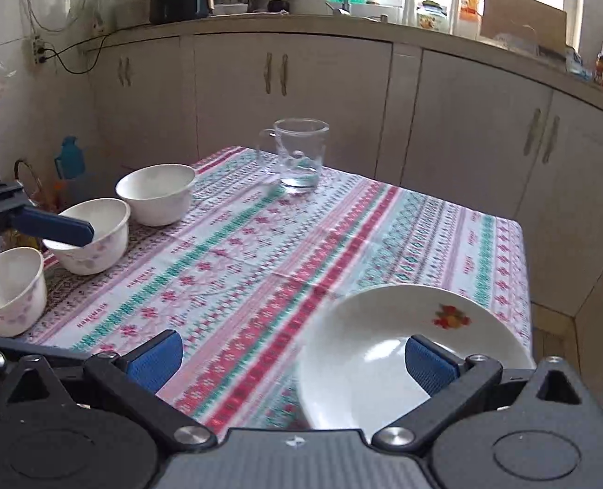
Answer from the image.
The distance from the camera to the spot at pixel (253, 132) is 121.2 cm.
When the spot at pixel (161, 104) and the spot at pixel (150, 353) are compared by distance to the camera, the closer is the spot at pixel (150, 353).
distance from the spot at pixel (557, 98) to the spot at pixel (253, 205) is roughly 84.4 cm
